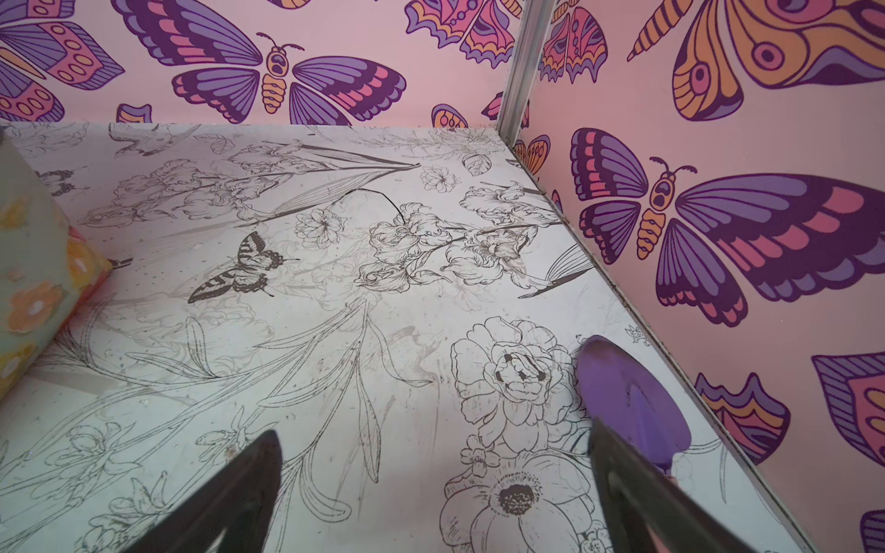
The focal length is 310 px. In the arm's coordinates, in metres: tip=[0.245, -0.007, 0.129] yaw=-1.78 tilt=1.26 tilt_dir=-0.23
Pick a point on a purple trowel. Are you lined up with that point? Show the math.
Purple trowel: at (625, 396)
Spot straight below the gripper: (413, 525)
Gap right in the picture ≈ 0.147 m
Gap up in the picture ≈ 0.067 m
Picture right, in the arm's axes = (cos(yaw), sin(yaw)) = (cos(-1.78), sin(-1.78)) = (-0.208, -0.978)
Picture up, in the arm's axes = (-sin(yaw), cos(yaw)) = (0.978, -0.208)
Move = gap right × picture right + gap up × picture up = 0.147 × (-0.208, -0.978) + 0.067 × (0.978, -0.208) = (0.035, -0.158) m
Goal = tip + move = (0.245, -0.007) + (0.035, -0.158) = (0.280, -0.165) m
Length of the move = √(0.035² + (-0.158)²) = 0.162 m
Lined up (within 0.02 m)? 0.162 ≥ 0.02, so no
